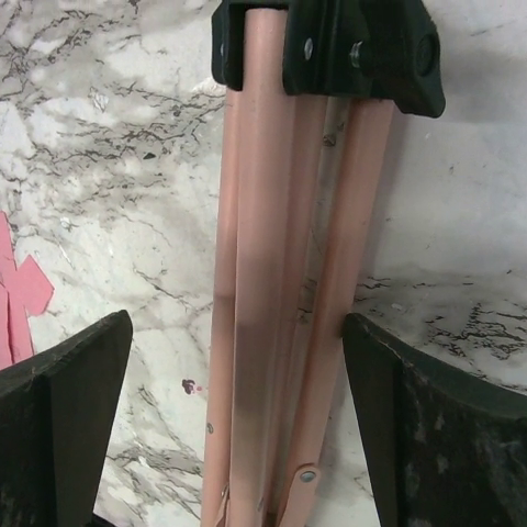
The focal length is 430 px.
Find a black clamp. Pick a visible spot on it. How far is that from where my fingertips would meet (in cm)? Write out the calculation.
Where the fingertips would meet: at (234, 323), depth: about 14.9 cm
Black clamp: at (349, 48), depth: about 9.3 cm
Ahead = object depth - fingertip depth = 9.3 - 14.9 = -5.6 cm
Right of the fingertips: about 2.7 cm
Down from the fingertips: about -6.7 cm
Distance = sqrt(ahead^2 + right^2 + down^2) = sqrt((-5.6)^2 + 2.7^2 + (-6.7)^2) = 9.1 cm
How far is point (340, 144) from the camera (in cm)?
14.5
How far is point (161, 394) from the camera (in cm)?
22.9
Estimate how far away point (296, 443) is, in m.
0.153
